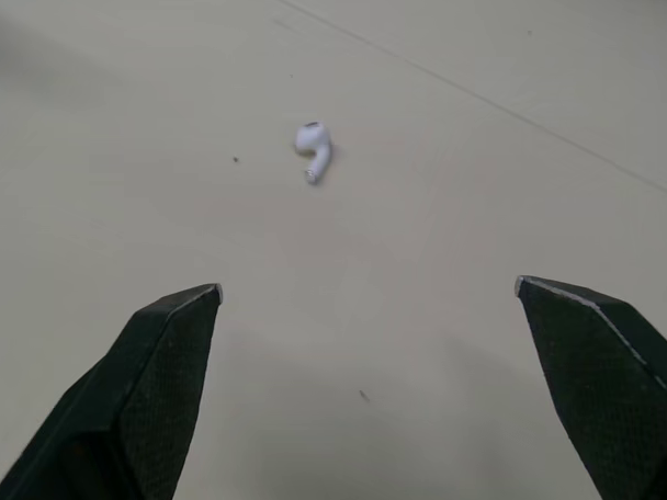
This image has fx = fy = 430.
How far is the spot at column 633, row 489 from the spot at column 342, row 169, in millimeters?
Approximately 176 mm

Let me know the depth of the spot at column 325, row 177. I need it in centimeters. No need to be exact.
Approximately 21 cm

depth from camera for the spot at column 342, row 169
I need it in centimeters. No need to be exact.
Approximately 22 cm

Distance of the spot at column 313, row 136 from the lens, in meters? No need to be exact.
Approximately 0.22 m

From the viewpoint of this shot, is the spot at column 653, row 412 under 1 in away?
No

